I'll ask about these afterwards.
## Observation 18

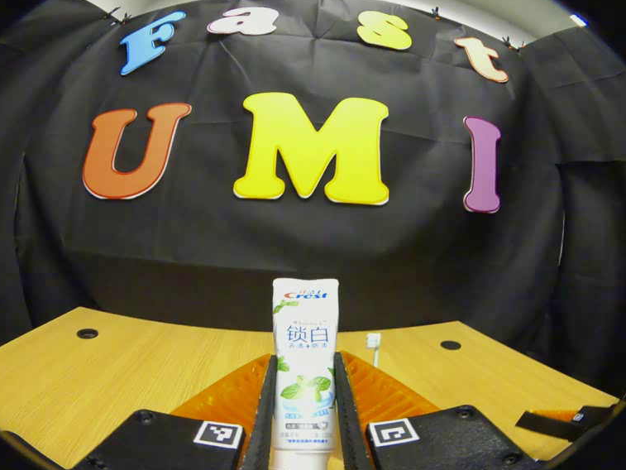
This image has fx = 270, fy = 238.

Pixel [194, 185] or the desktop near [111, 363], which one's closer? The desktop near [111, 363]
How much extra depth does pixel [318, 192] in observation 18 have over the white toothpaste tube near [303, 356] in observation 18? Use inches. Approximately 17.2 in
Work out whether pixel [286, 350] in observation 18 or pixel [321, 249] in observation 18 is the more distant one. Pixel [321, 249] in observation 18
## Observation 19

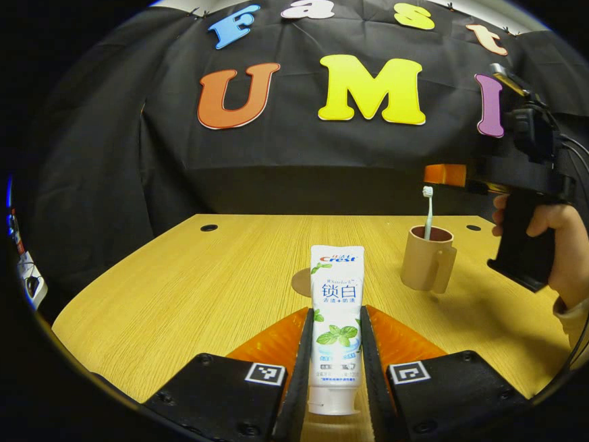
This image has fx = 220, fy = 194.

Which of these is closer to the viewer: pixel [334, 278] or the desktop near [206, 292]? Pixel [334, 278]
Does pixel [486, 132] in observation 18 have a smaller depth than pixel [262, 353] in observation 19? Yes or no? No
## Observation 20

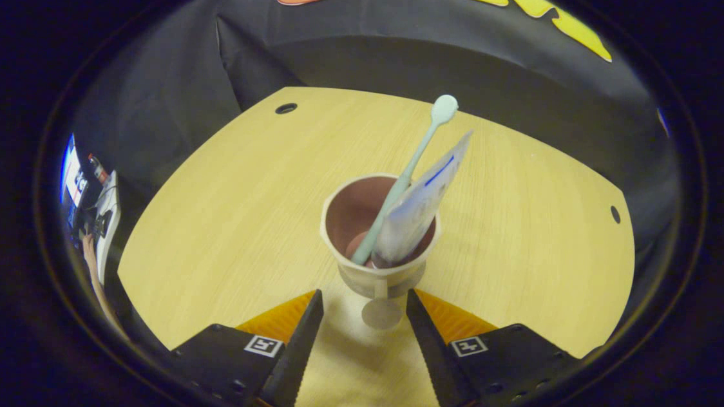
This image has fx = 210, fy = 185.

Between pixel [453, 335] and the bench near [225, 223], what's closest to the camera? Pixel [453, 335]
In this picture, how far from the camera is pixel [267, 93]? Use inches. Approximately 21.9 in
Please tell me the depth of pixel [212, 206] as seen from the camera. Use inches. Approximately 11.3 in
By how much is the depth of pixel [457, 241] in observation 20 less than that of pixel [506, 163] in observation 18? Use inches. 13.4 in
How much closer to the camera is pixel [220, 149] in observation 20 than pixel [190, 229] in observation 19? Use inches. 7.7 in
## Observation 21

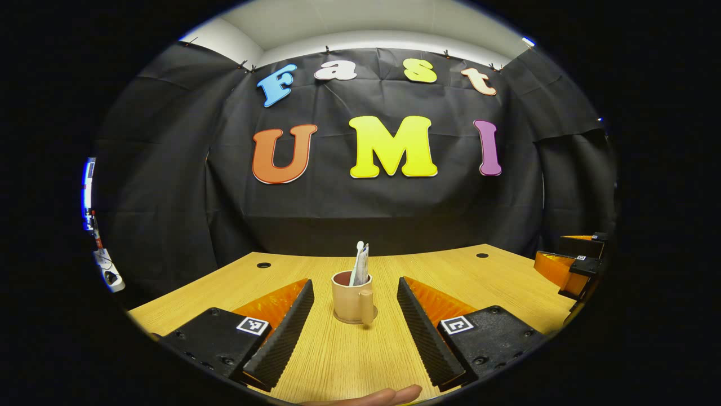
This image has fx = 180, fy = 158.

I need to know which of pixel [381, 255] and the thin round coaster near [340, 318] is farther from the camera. Pixel [381, 255]
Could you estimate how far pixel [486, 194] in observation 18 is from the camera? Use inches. Approximately 22.6 in
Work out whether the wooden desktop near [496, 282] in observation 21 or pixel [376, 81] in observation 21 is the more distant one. Pixel [376, 81] in observation 21
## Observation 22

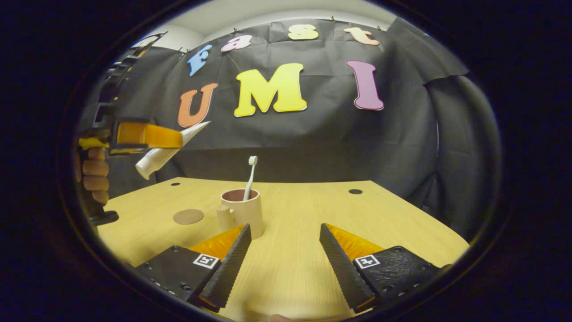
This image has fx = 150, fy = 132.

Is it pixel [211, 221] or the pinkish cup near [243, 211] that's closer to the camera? The pinkish cup near [243, 211]
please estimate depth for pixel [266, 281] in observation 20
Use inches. Approximately 8.3 in
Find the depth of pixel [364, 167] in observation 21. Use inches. Approximately 25.5 in
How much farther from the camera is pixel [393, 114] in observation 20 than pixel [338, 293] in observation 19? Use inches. 10.6 in
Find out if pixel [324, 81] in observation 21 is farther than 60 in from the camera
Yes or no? No
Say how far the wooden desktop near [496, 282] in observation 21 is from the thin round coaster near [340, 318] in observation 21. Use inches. Approximately 15.4 in
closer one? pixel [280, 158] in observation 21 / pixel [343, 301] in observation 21 Pixel [343, 301] in observation 21
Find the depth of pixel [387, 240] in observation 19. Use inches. Approximately 18.0 in
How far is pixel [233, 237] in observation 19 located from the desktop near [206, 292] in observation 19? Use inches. Approximately 8.9 in
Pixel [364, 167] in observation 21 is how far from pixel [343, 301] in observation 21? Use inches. Approximately 20.5 in
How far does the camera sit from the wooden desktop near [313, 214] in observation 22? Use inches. Approximately 14.0 in
